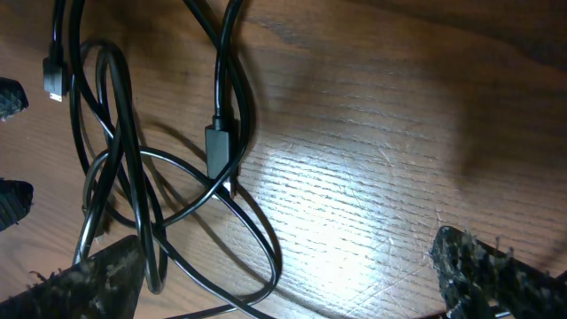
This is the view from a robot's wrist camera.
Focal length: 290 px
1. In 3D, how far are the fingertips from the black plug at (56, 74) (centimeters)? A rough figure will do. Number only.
17
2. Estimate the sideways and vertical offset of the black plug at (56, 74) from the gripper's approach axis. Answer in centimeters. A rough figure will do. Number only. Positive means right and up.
-13, 5
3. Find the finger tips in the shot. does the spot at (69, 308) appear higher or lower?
lower
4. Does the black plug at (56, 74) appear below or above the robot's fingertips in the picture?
above
